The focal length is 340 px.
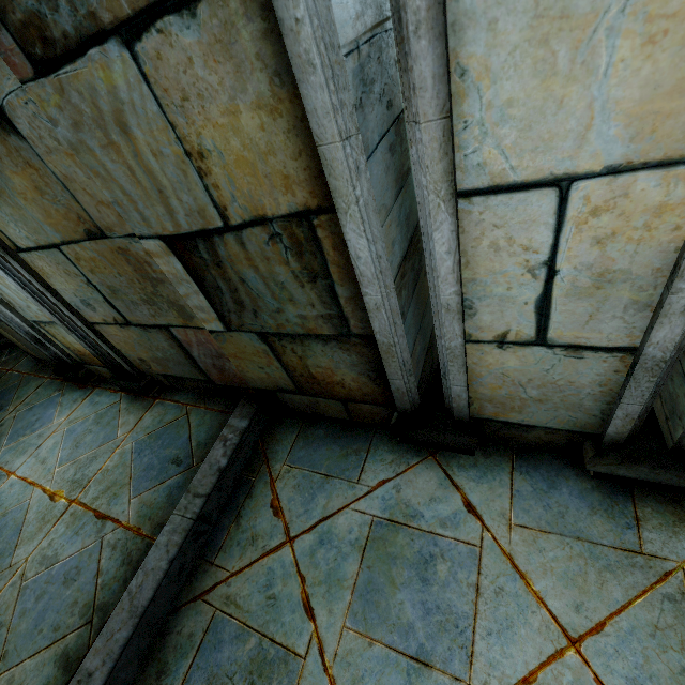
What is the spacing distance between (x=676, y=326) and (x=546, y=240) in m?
0.49

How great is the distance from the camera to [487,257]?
1.16 m

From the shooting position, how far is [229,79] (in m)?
1.02

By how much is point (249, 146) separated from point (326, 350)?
1.03 meters

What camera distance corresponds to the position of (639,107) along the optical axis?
771 mm

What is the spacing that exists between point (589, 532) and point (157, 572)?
2170mm

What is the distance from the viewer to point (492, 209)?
1037mm

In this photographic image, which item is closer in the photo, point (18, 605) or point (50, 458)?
point (18, 605)

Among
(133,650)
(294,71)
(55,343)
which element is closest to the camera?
(294,71)

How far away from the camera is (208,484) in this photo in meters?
2.14

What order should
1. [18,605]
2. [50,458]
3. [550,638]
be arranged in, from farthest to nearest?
1. [50,458]
2. [18,605]
3. [550,638]

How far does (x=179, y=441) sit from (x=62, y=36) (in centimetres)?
239

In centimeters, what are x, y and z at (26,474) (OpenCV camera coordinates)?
(-268, 112, 291)

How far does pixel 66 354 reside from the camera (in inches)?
132

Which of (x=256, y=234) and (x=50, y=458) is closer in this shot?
(x=256, y=234)

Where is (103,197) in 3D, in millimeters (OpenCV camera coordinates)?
(-1105, -670, 1582)

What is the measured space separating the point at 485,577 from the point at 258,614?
112 cm

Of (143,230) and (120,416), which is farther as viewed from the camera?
(120,416)

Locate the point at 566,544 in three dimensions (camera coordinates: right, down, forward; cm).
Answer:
(102, 92, 156)

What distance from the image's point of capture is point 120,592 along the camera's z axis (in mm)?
1982

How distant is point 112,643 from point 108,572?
1.76ft

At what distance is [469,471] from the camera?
1904mm

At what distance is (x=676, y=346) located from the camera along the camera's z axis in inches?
44.6
